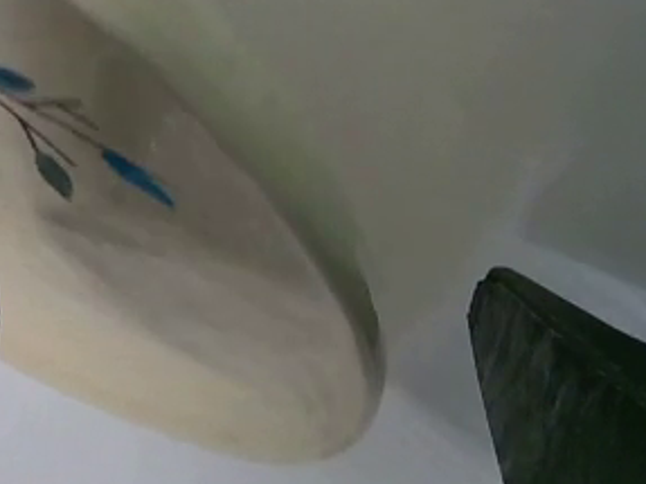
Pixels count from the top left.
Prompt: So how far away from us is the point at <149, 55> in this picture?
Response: ~3.8 inches

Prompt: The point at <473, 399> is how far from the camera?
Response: ~7.1 inches

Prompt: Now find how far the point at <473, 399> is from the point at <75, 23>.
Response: ~4.6 inches

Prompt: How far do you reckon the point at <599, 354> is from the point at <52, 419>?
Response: ~8.0 inches

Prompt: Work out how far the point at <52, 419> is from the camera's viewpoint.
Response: ~10.6 inches

